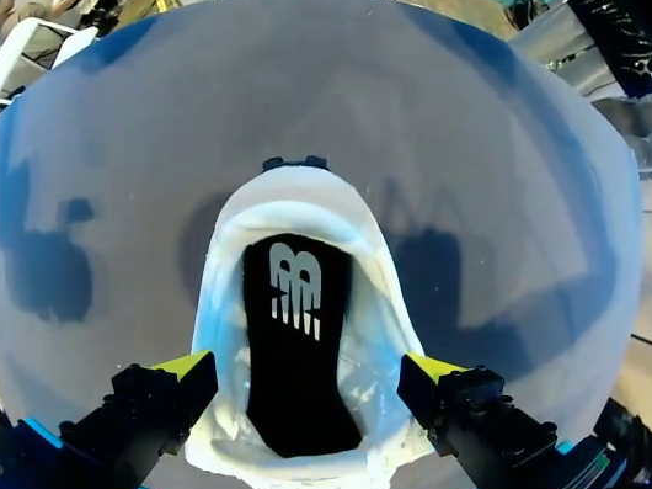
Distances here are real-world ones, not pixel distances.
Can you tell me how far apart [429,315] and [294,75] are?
0.738 ft

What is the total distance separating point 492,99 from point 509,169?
76 mm

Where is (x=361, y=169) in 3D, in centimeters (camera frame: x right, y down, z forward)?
(2.6, -5.6, 18.7)

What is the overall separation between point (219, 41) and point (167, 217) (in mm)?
173

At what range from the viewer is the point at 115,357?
175 mm

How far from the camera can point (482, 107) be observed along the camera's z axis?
0.194 m

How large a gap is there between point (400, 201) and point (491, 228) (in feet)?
0.303

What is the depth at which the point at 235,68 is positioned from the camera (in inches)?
6.96

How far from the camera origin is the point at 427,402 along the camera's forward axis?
7.2 centimetres

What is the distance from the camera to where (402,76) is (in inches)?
7.38

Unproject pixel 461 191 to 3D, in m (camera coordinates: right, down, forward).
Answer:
(0.114, -0.045, 0.194)

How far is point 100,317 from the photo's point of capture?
0.568 feet

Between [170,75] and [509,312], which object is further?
[509,312]

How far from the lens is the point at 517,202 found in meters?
0.199

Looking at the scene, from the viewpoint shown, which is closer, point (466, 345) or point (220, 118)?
point (220, 118)

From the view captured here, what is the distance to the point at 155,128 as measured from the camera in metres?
0.173

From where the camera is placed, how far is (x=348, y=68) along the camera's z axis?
18.4cm

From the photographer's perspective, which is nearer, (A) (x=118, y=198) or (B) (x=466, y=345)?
(A) (x=118, y=198)

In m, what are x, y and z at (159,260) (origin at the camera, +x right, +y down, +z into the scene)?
(-0.133, 0.012, 0.178)

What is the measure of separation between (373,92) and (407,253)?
13.3 centimetres

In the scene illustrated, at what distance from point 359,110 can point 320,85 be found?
0.038 m
